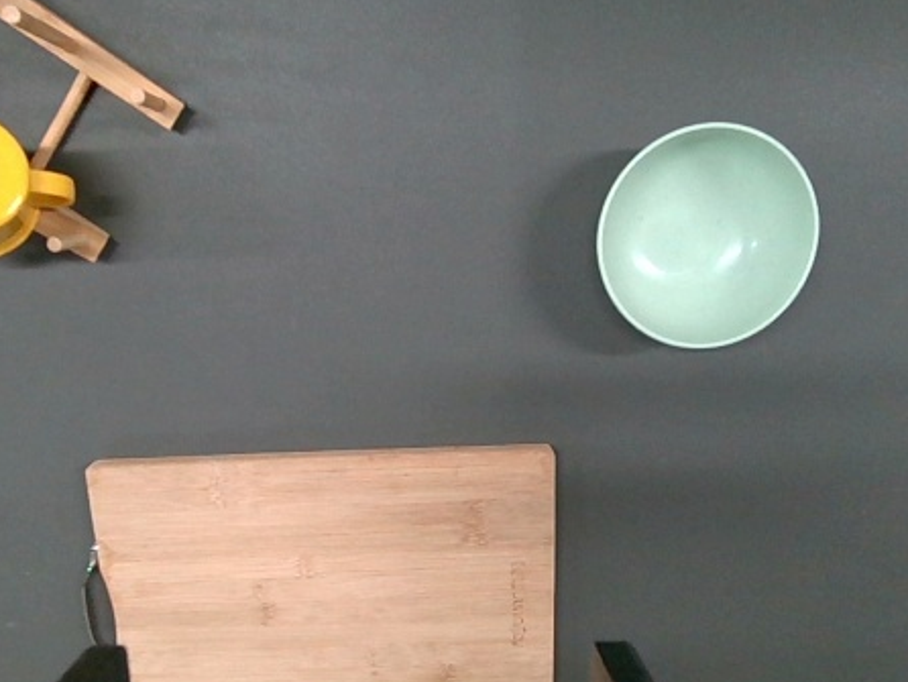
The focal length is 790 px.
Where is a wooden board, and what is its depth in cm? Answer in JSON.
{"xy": [328, 599], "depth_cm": 58.1}
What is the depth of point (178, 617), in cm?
58.5
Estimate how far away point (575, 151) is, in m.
0.515
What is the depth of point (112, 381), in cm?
55.3
